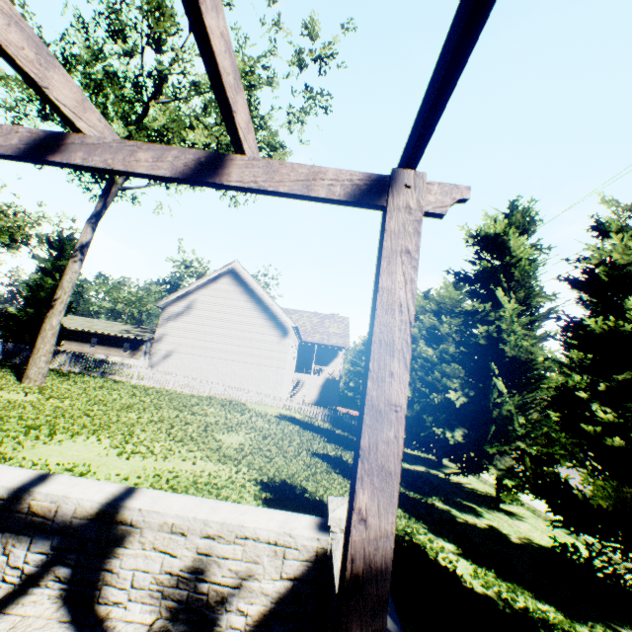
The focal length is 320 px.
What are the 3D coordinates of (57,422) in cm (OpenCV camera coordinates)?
(-686, 282, 840)

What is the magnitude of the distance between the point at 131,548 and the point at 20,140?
9.92 ft

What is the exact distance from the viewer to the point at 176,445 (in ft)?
28.5

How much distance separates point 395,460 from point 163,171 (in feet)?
5.38

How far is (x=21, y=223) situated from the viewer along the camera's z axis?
46.3 meters

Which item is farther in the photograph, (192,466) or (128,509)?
(192,466)

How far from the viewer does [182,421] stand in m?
11.7

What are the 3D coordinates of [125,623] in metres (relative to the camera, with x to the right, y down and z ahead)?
(-1.47, 2.38, 2.44)

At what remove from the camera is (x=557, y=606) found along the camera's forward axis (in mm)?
5953

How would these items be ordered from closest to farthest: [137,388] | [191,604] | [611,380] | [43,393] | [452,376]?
[191,604]
[611,380]
[43,393]
[452,376]
[137,388]

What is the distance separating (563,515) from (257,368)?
19483mm

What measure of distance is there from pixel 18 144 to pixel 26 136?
54mm

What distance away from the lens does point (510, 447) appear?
11359 mm

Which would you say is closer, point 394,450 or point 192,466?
point 394,450

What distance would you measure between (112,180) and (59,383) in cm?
1064

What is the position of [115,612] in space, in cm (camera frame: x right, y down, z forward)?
(-161, 238, 253)

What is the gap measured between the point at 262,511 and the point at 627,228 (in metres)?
10.0

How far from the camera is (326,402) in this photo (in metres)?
32.9

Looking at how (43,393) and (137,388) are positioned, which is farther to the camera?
(137,388)

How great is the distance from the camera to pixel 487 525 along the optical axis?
9656mm

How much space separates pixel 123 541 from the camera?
8.75 ft

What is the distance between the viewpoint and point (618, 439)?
6.28 m

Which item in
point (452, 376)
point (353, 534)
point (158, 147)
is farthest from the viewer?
point (452, 376)
